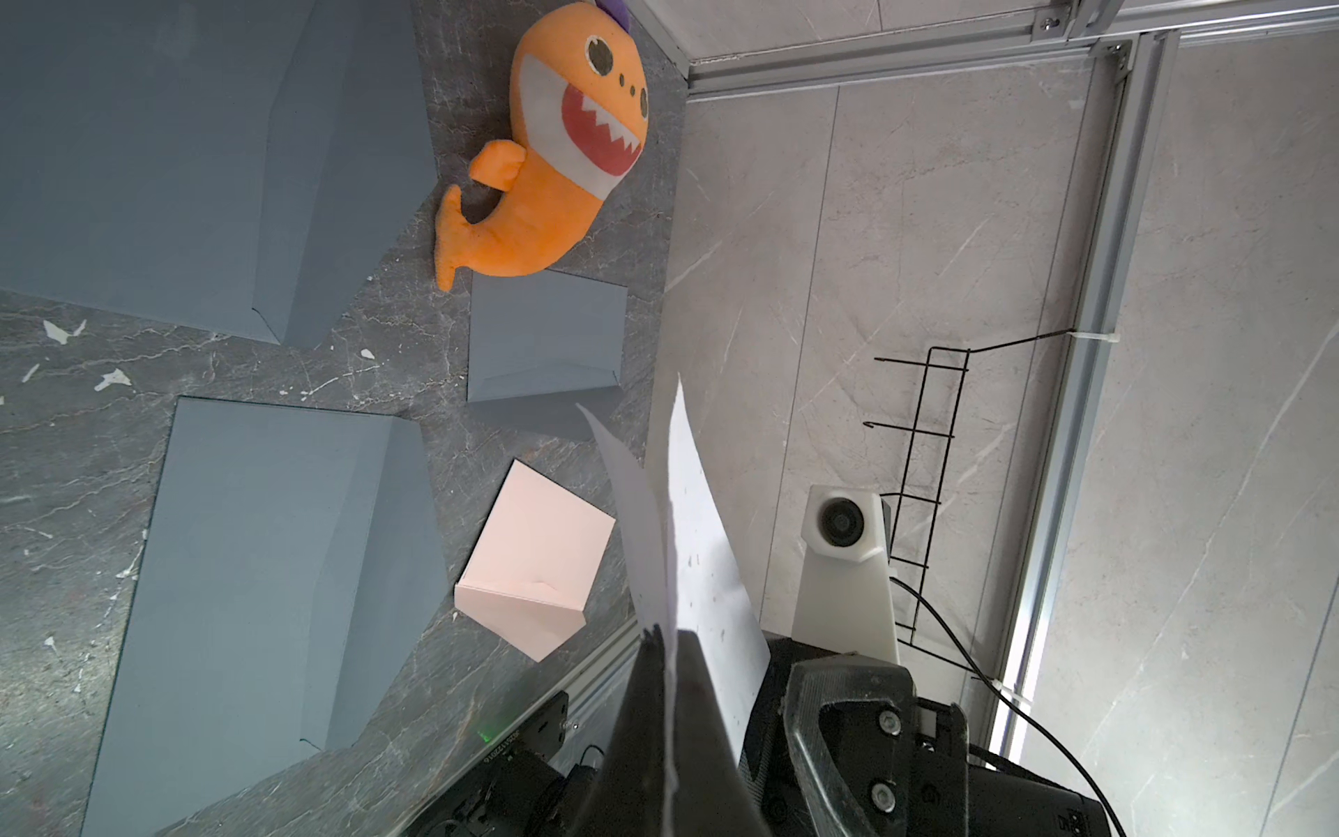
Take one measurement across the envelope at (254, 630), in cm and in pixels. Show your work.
Actual span ≈ 17.1 cm
Opposite edges: (133, 604), (404, 662)
Apparent span = sqrt((404 - 133)^2 + (662 - 604)^2) = 277 px
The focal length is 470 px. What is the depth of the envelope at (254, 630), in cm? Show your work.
Distance from the camera = focal length * actual span / apparent span = 470 * 17.1 / 277 = 29.0 cm
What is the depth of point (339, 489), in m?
0.304
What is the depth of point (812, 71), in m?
0.593
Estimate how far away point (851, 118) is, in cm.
59.5
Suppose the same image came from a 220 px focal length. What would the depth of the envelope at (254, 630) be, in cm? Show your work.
Distance from the camera = focal length * actual span / apparent span = 220 * 17.1 / 277 = 13.6 cm
